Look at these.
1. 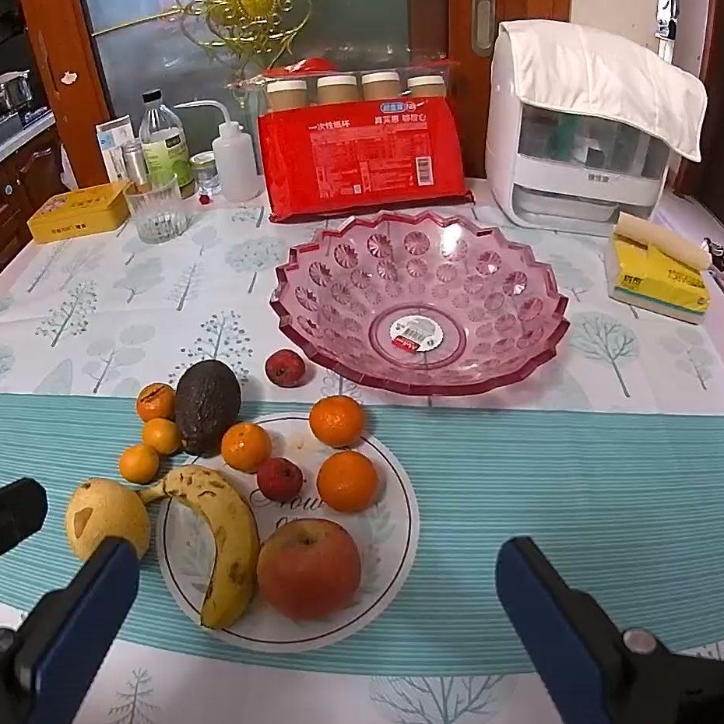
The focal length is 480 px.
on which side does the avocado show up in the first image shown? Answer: left
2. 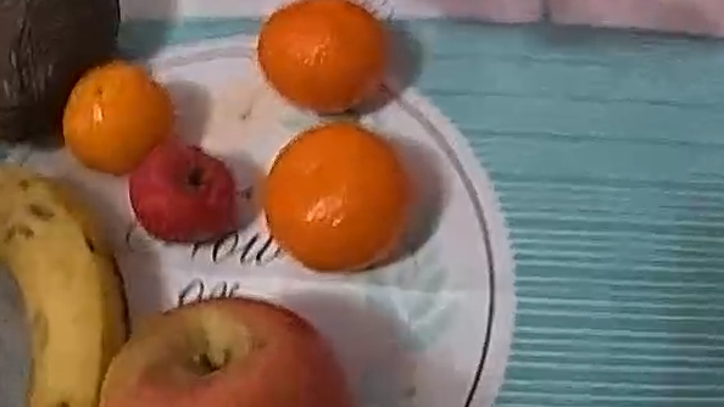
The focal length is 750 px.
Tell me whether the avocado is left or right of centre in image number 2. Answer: left
